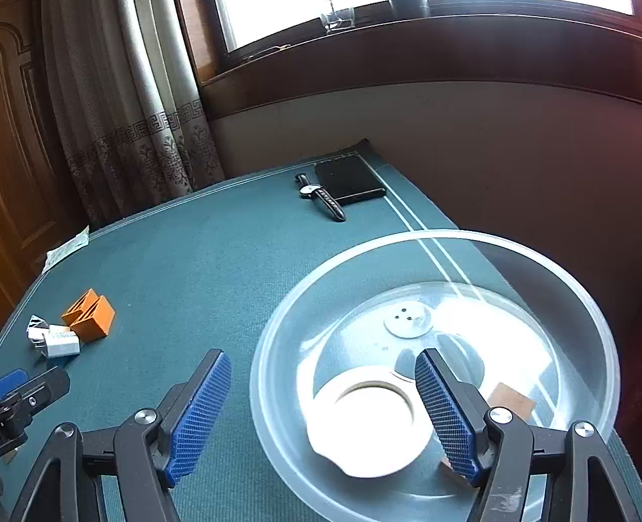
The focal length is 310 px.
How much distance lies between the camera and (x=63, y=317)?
28.3 centimetres

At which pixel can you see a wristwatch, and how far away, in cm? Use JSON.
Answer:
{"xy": [321, 197], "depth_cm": 39.0}

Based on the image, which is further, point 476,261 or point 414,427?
point 476,261

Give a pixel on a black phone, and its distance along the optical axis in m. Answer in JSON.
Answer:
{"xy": [349, 180], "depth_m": 0.435}

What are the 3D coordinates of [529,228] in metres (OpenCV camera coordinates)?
(0.372, -0.060, 0.467)

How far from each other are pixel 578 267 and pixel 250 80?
30.91 inches

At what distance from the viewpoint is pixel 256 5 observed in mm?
601

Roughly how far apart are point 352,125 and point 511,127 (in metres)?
0.30

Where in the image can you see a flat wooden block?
(511, 403)

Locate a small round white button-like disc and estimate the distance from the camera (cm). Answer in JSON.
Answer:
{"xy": [407, 319], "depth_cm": 22.0}

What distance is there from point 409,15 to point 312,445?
23.79 inches

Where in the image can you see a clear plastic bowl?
[577,314]

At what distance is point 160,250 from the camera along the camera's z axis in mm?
417

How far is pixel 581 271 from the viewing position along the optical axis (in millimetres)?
433

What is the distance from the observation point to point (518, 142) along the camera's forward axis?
15.94 inches

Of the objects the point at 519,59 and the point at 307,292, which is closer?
the point at 307,292

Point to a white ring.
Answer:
[364, 426]

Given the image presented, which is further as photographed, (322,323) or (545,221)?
(545,221)

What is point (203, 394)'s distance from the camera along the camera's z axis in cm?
8.8

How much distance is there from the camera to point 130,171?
817 millimetres

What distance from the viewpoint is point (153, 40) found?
22.75 inches

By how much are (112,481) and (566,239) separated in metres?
0.68

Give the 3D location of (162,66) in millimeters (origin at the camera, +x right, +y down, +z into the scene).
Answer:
(-414, -510, 621)
